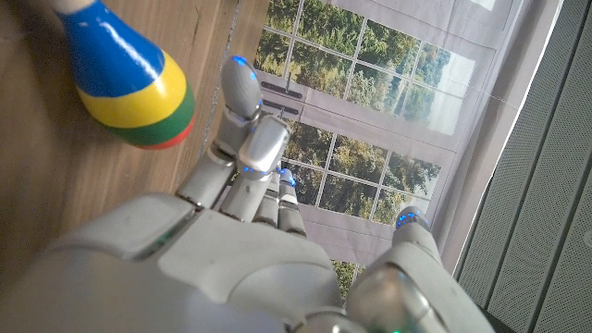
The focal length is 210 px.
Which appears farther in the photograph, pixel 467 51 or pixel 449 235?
pixel 449 235

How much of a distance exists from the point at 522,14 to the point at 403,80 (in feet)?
1.43

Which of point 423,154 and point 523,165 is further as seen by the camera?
point 523,165

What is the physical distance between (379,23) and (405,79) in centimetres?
17.5

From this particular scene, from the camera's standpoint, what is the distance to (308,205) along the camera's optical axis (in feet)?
2.23

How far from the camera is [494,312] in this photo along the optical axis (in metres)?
1.17

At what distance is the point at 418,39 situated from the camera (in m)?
0.65

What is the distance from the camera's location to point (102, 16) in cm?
9.2

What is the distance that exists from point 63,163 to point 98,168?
28 millimetres

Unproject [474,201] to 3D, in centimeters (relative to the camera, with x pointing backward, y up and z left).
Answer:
(-73.0, -8.9, -61.9)

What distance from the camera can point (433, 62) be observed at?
2.187 ft

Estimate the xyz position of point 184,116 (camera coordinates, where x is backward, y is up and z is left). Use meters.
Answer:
(-0.136, 0.035, 0.076)

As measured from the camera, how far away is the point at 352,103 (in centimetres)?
65.6

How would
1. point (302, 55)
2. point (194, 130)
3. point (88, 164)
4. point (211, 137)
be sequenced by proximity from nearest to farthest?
point (88, 164) → point (194, 130) → point (211, 137) → point (302, 55)

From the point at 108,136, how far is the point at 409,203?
2.597 feet

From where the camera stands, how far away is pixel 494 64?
0.69 meters

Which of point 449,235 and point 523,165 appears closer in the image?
point 449,235

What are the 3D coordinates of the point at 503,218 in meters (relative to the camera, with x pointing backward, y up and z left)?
(-1.219, -0.244, -1.203)

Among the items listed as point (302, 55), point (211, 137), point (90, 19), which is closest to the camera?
point (90, 19)

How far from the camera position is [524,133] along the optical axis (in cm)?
122.3

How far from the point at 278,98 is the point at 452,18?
599 millimetres

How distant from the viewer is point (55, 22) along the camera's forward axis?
10.1cm

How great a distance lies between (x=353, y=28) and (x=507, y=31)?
515 millimetres
